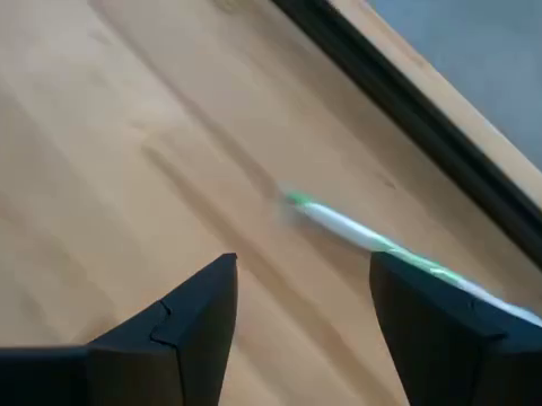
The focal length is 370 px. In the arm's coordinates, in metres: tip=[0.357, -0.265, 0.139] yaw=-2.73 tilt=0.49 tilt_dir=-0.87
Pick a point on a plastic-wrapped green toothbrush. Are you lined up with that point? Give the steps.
Plastic-wrapped green toothbrush: at (347, 227)
Where the gripper would land: (322, 250)
Gap right in the image: about 0.017 m
Gap up in the image: about 0.016 m
Image right, in the arm's axes = (cos(yaw), sin(yaw)) = (cos(-2.73), sin(-2.73)) = (-0.916, -0.400)
Image up, in the arm's axes = (-sin(yaw), cos(yaw)) = (0.400, -0.916)
Move = gap right * image right + gap up * image up = 0.017 * (-0.916, -0.400) + 0.016 * (0.400, -0.916) = (-0.009, -0.021) m
Target = tip + move = (0.357, -0.265) + (-0.009, -0.021) = (0.348, -0.286) m
Distance to move = sqrt((-0.009)^2 + (-0.021)^2) = 0.023 m
Lined up (within 0.02 m)? 0.023 >= 0.02, so no
